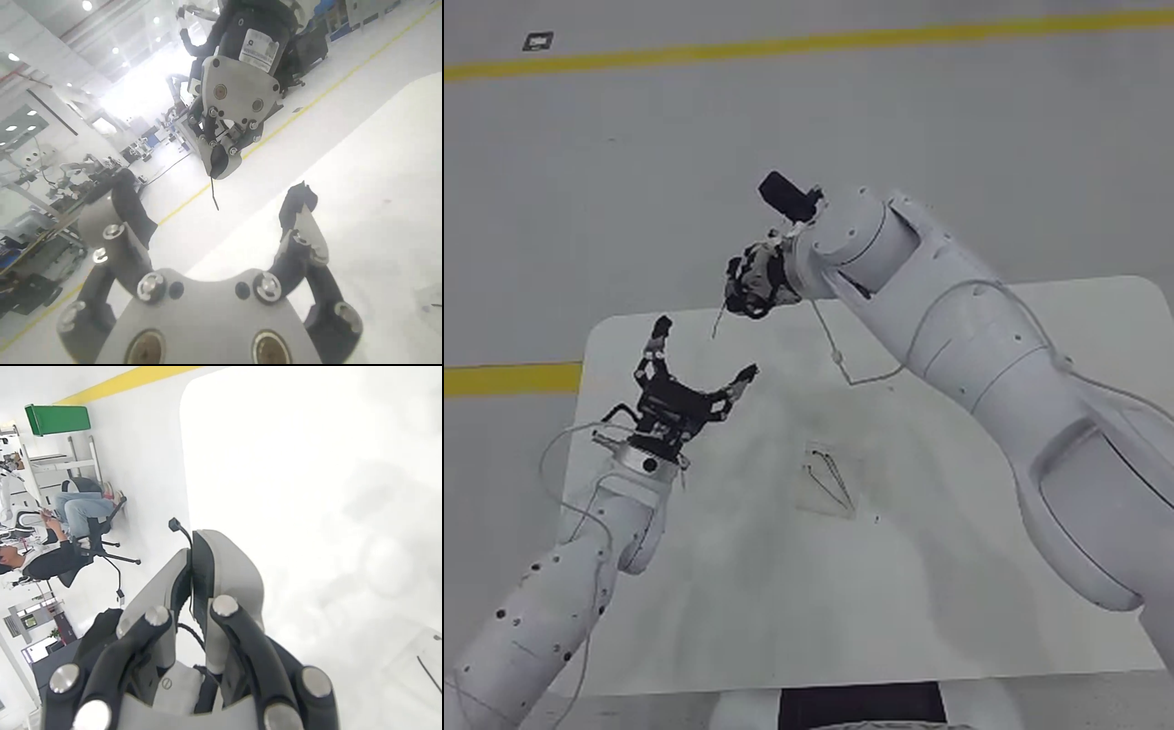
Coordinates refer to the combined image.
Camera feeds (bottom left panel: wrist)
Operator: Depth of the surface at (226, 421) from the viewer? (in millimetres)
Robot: 362 mm
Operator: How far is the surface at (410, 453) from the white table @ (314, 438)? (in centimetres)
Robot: 9 cm
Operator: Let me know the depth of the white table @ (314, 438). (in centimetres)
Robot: 29 cm
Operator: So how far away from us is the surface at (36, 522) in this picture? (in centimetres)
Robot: 226 cm
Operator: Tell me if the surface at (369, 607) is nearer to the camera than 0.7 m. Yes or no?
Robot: yes
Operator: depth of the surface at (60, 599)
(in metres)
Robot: 5.49 m
